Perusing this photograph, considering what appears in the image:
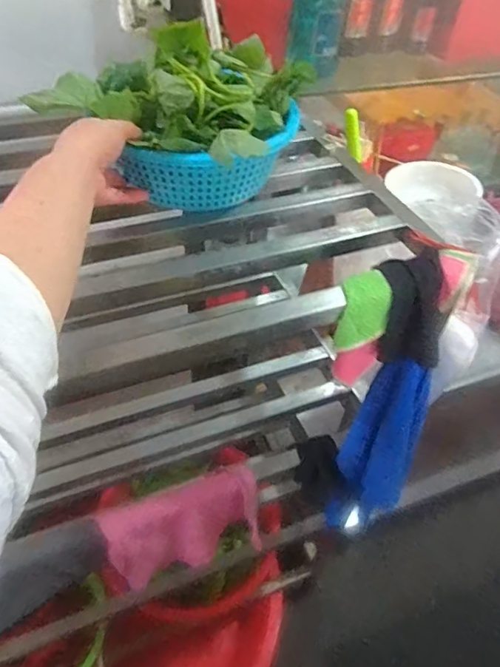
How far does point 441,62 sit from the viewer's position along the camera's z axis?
4.552ft

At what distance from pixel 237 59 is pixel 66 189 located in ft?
0.998

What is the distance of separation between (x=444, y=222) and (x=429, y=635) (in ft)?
3.553

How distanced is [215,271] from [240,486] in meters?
0.332

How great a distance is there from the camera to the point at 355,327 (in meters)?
0.502

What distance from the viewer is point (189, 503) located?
685 millimetres

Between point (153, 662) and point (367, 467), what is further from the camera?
point (153, 662)

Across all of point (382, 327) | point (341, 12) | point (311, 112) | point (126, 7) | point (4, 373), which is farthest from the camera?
point (311, 112)

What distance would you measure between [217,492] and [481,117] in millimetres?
1552

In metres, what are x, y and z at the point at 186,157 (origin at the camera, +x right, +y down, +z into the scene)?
(-0.065, -0.179, 0.506)

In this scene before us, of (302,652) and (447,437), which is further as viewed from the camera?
(447,437)

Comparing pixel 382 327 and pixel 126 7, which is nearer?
pixel 382 327

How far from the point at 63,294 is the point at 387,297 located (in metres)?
0.306

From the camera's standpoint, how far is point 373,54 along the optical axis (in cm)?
134.7

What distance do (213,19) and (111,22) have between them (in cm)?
14.7

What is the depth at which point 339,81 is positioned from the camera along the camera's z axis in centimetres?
138.6

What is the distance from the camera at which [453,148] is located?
168.8 centimetres

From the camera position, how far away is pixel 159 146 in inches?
19.45

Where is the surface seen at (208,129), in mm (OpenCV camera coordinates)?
(-43, -212, 516)

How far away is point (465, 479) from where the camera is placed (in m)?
1.511

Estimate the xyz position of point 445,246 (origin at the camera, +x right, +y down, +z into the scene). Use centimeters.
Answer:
(21.9, -9.7, 55.3)

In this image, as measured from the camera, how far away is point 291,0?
3.701 feet

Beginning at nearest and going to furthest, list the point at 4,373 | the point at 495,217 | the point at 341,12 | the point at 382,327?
the point at 4,373 → the point at 382,327 → the point at 495,217 → the point at 341,12
